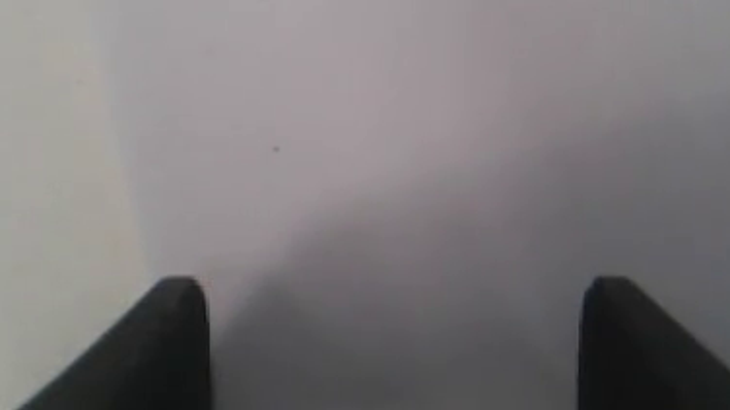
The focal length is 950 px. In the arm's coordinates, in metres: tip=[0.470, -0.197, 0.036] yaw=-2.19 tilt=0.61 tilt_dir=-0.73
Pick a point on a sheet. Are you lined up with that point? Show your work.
Sheet: at (540, 59)
Spot straight below the gripper: (388, 346)
Error right in the picture ~ 0.023 m
Error up in the picture ~ 0.041 m
Picture right, in the arm's axes = (cos(yaw), sin(yaw)) = (cos(-2.19), sin(-2.19)) = (-0.580, -0.814)
Picture up, in the arm's axes = (-sin(yaw), cos(yaw)) = (0.814, -0.580)
Move = error right * picture right + error up * picture up = 0.023 * (-0.580, -0.814) + 0.041 * (0.814, -0.580) = (0.020, -0.043) m
New position = tip + move = (0.470, -0.197) + (0.020, -0.043) = (0.490, -0.240) m
Length of the move = sqrt(0.020**2 + (-0.043)**2) = 0.047 m
Lined up (within 0.02 m)? 0.047 >= 0.02, so no
